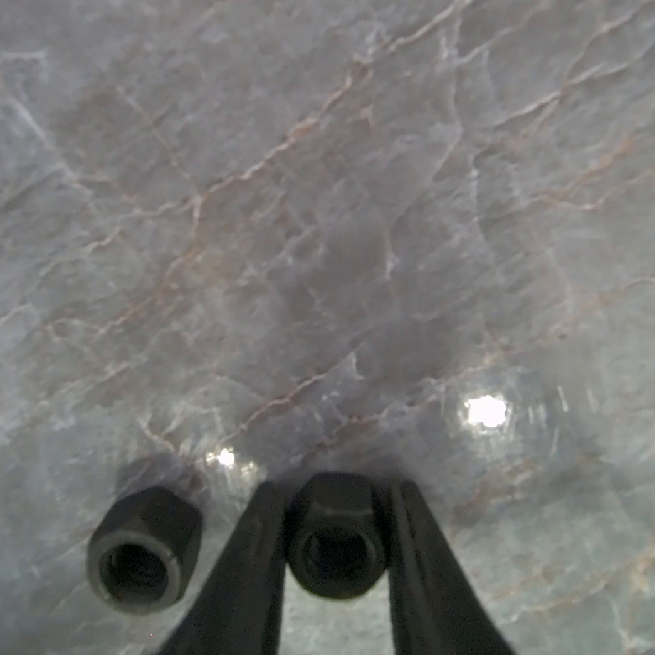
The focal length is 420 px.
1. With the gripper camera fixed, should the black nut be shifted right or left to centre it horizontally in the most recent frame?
right
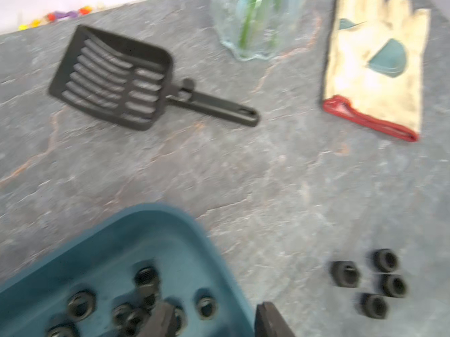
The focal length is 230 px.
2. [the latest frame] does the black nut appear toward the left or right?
right
